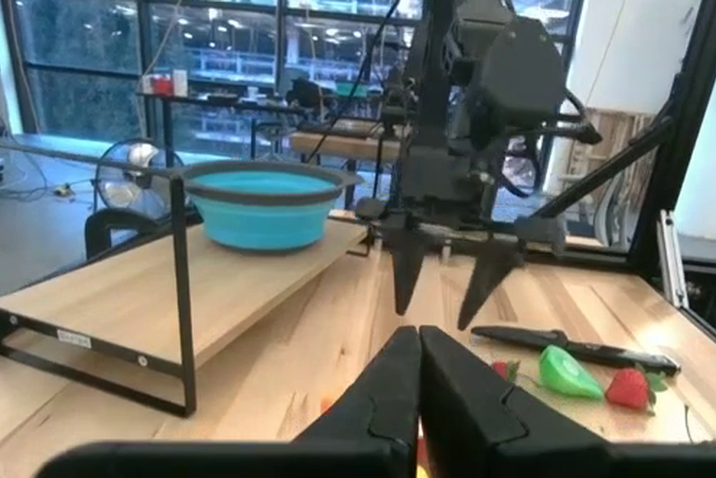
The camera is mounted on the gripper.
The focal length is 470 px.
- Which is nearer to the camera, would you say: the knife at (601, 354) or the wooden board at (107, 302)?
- the wooden board
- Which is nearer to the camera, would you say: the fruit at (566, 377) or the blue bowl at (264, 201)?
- the fruit
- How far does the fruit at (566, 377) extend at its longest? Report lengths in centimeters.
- approximately 5.2 cm
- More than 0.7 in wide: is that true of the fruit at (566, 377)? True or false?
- true
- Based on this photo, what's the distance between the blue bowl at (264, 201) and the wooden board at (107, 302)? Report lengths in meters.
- approximately 0.177 m
